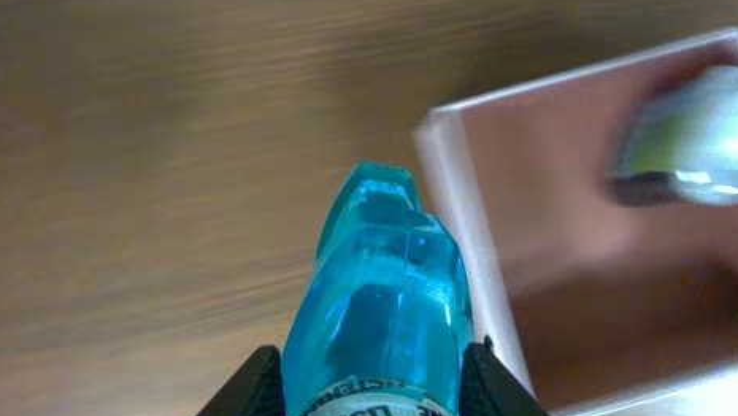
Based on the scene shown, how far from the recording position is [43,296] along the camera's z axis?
38.1 cm

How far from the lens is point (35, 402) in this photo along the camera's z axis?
38.1 centimetres

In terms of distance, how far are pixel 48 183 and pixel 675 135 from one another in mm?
427

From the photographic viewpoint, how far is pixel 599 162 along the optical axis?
38.2 centimetres

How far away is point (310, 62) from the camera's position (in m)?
0.384

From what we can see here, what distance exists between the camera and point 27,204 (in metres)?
0.382

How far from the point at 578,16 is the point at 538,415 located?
387 millimetres

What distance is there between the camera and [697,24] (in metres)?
0.385

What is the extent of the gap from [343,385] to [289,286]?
30.8 centimetres

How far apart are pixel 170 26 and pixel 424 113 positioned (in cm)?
20.1

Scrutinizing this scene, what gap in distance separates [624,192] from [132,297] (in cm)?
37.2

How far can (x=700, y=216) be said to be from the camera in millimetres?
381

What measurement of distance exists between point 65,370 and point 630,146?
17.06 inches

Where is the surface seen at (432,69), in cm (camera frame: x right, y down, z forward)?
(4.8, -10.4, 38.4)

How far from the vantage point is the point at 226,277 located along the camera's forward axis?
15.03 inches

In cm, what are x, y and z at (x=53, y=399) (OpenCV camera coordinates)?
(-23.0, 13.9, 38.1)

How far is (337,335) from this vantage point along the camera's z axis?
8.8cm

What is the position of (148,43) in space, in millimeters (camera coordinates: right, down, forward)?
(-165, -123, 383)
